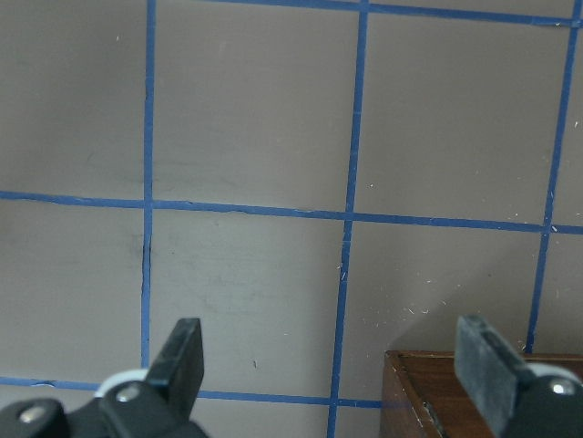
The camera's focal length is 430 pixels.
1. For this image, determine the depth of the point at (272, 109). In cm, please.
49.5 centimetres
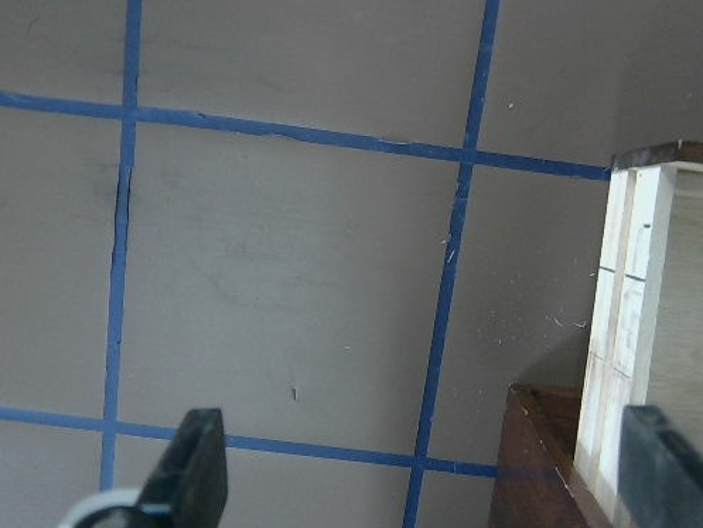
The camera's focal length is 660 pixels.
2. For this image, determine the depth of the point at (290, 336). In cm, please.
49.5 centimetres
